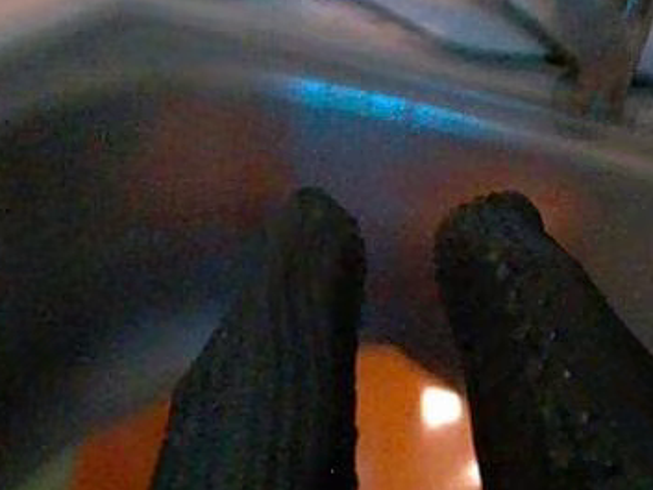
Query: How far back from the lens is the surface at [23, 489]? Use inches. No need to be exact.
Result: About 13 in from the camera.
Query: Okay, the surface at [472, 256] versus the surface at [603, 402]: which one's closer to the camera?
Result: Should be the surface at [603, 402].
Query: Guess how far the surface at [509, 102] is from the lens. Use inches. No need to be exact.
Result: The depth is 14 in.
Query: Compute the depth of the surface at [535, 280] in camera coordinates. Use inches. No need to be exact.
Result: Maybe 3 in.
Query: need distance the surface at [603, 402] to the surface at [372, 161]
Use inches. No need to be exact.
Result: Around 12 in.
